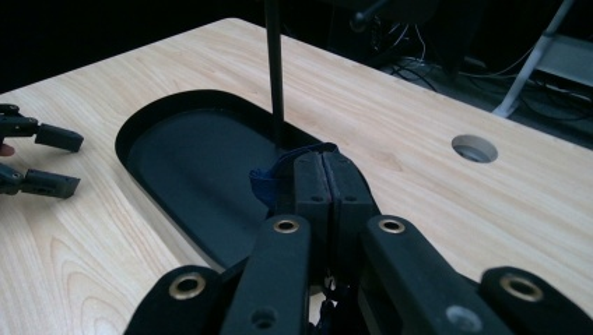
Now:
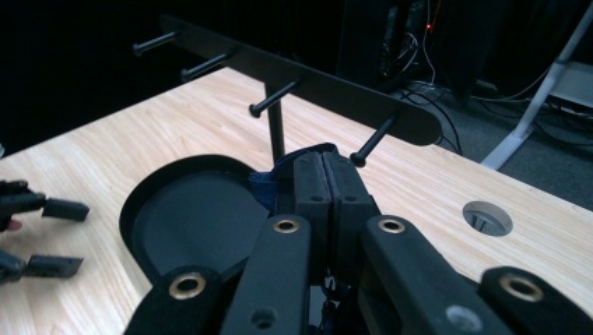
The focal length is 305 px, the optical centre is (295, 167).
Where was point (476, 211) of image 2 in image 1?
[464, 145]
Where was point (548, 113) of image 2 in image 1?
[534, 90]
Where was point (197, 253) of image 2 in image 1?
[194, 177]
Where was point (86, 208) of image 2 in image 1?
[80, 137]
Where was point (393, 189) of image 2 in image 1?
[385, 124]
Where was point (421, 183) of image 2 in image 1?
[412, 120]
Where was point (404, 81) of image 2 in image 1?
[395, 57]
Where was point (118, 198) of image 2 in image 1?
[111, 132]
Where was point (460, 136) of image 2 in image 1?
hidden
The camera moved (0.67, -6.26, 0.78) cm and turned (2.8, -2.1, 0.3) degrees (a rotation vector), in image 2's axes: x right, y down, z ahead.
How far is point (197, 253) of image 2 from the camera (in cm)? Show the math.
Same point in image 1: (194, 177)
Lens distortion: small
Without the rotation = (194, 177) rotated by (-2.8, 2.1, -0.3) degrees = (206, 192)
Shift in y = 192 − 253 = -61 px
Pixels from centre = 192 − 167 = 25 px
Depth = (focal length × move down − pixels from centre × move ahead) / shift = (305 × (-6.26) − 25 × 0.78) / (-61) = (-1909.3 − 19.5) / (-61) = -1928.8 / (-61) = 31.6 cm
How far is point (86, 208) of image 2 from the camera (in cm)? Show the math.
Same point in image 1: (80, 137)
Lens distortion: small
Without the rotation = (80, 137) rotated by (-2.8, 2.1, -0.3) degrees = (97, 154)
Shift in y = 154 − 208 = -54 px
Pixels from centre = 154 − 167 = -13 px
Depth = (focal length × move down − pixels from centre × move ahead) / shift = (305 × (-6.26) − (-13) × 0.78) / (-54) = (-1909.3 − (-10.14)) / (-54) = -1899.16 / (-54) = 35.2 cm
